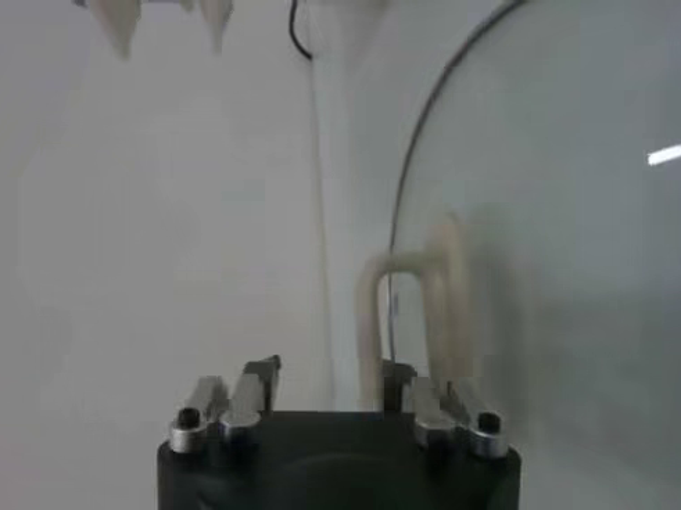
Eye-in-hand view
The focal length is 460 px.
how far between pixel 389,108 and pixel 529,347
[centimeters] About 22.0 cm apart.
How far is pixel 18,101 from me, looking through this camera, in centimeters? Pixel 18,101 sits about 52.0 cm away.
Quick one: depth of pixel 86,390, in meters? Looks like 0.500 m.
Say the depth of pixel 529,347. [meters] 0.209 m from the camera.
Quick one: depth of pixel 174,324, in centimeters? It's roughly 52.8 cm from the lens.
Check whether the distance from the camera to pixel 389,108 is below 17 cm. No
